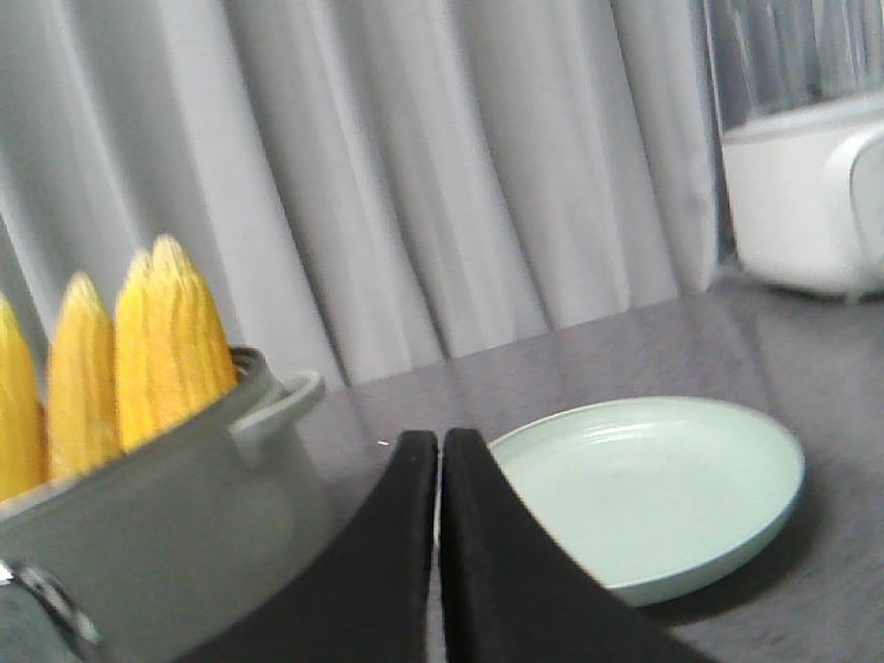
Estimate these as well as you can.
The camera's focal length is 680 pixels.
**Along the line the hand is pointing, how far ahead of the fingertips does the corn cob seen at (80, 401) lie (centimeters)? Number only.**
28.8

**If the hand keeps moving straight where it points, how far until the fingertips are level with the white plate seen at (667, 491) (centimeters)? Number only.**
21.7

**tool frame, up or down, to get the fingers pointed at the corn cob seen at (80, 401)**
down

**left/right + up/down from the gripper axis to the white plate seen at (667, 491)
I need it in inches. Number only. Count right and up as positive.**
[5.1, -6.3]

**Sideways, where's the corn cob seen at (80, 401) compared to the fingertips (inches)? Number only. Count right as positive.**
-8.9

